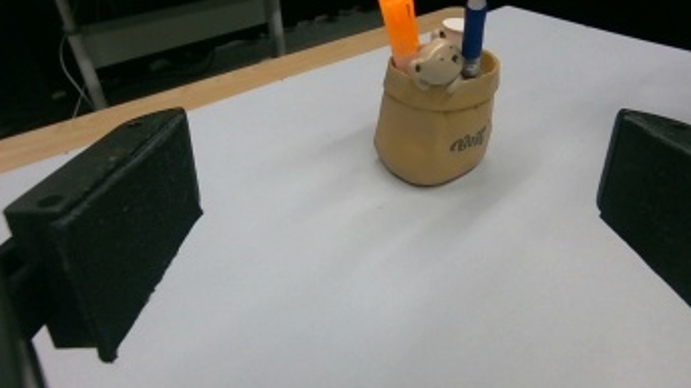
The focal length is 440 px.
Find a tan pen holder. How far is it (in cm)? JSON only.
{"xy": [434, 121], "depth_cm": 27.8}
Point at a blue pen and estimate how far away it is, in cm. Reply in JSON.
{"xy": [477, 3], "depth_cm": 23.0}
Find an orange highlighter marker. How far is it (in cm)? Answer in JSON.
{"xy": [396, 1], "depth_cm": 26.4}
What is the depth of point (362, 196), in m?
0.301
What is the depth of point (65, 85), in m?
1.580
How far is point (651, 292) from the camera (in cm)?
23.0
